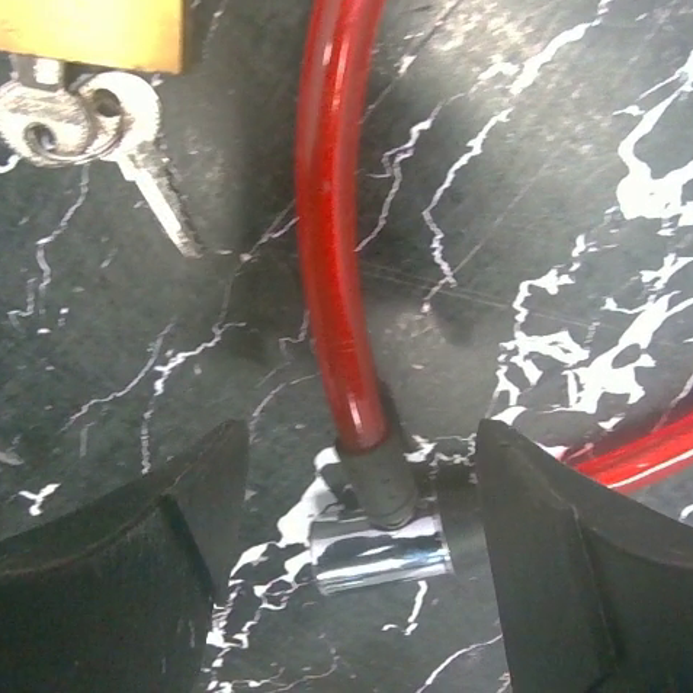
[request] Is the claw left of the small key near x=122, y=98? Yes or no?
[reply] no
[request] Quick check: is the brass padlock within 20 cm of the fingertips on the gripper, as the crow flies? Yes or no?
[reply] yes
[request] Is a 6 cm forward movement of the gripper going to undershoot the small key with the fingertips? Yes or no?
[reply] no
